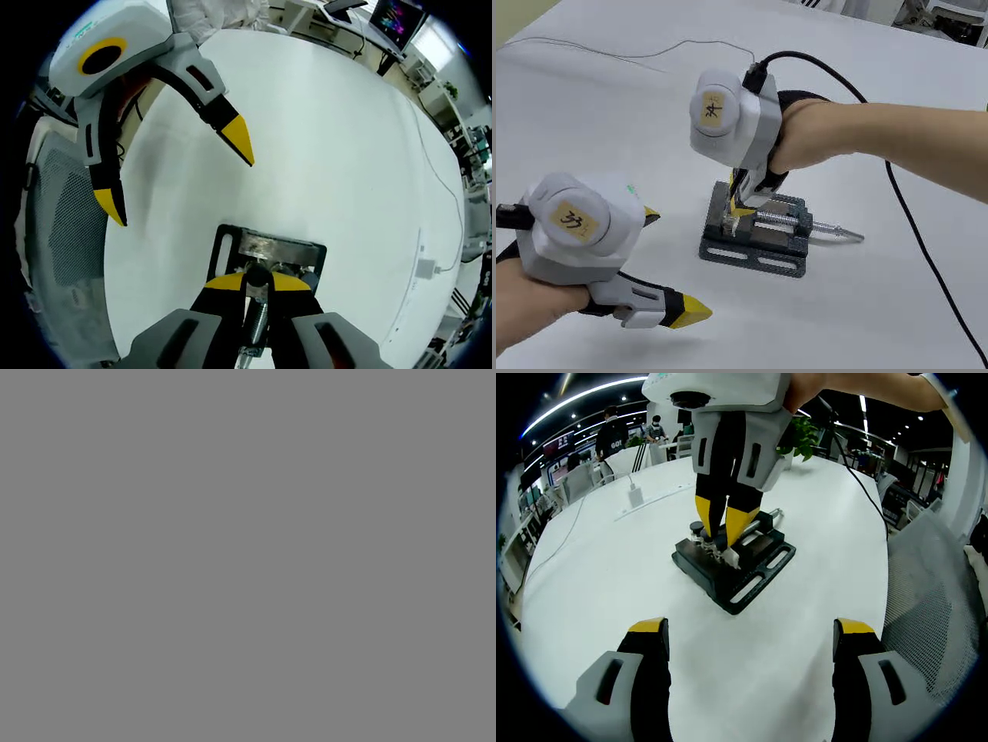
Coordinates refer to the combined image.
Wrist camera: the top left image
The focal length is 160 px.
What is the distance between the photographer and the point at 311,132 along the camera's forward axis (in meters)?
0.215

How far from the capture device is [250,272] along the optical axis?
0.385 ft

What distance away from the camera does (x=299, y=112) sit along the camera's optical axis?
22.1 centimetres

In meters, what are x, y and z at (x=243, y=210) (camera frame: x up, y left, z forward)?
(-0.017, 0.011, 0.191)

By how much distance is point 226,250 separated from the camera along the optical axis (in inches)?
7.06

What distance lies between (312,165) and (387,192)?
15.2 centimetres

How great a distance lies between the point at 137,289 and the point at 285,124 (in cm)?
32.3

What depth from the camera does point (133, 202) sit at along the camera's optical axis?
0.183 meters

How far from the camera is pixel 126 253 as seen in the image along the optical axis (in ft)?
0.555

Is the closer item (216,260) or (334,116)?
(216,260)

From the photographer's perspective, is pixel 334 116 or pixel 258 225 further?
pixel 334 116

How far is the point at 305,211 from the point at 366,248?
0.386 ft

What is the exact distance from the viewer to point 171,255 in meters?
0.175

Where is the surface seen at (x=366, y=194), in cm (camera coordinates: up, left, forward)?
(0.2, -17.1, 20.5)

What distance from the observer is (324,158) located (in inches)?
8.24

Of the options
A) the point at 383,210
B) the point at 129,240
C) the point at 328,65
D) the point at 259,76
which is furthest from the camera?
the point at 328,65

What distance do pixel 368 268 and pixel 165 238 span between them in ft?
0.958
